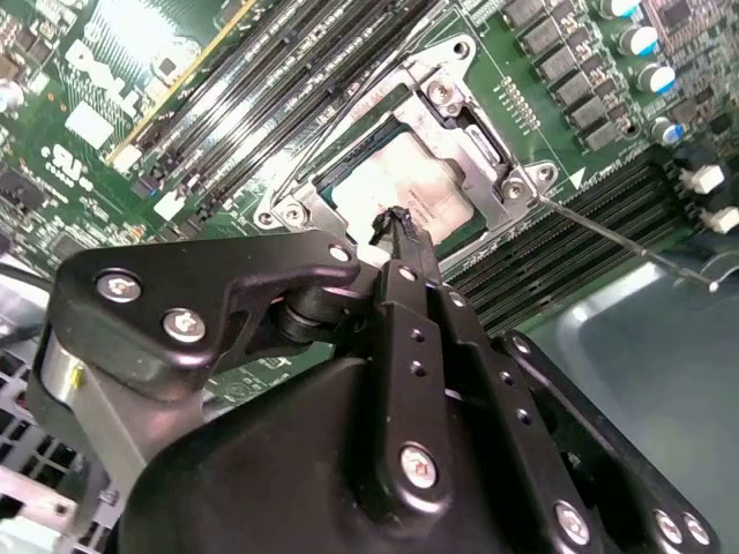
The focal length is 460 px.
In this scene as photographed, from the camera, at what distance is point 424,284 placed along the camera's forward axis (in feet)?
0.40

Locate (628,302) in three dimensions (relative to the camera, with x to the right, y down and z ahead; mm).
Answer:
(111, 13, 193)

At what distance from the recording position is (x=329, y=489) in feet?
0.20

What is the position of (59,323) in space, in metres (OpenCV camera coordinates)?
(-0.047, 0.008, 0.069)

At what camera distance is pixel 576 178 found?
0.579 ft

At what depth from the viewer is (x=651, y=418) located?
0.16 m

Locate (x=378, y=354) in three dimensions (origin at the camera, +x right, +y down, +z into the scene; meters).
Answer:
(0.002, 0.015, 0.087)

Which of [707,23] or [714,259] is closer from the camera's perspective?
[707,23]

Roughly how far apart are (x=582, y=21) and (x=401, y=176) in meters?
0.08

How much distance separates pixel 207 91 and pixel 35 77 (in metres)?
0.06

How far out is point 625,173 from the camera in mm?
171

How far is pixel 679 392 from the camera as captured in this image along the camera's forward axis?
15.6cm

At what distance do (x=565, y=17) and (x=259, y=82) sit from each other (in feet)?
0.34

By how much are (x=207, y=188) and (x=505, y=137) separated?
0.372 feet

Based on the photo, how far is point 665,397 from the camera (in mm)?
158

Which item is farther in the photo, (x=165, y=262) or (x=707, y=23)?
(x=707, y=23)

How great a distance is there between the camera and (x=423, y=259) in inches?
5.56

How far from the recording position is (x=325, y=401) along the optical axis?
0.250 ft

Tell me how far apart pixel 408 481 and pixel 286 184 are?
0.13 metres

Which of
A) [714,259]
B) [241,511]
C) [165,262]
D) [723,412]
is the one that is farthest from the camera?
[714,259]

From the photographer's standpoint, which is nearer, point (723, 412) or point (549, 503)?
point (549, 503)

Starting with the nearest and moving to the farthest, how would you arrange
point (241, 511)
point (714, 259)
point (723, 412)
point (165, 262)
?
point (241, 511), point (165, 262), point (723, 412), point (714, 259)

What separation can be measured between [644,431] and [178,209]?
0.594 feet
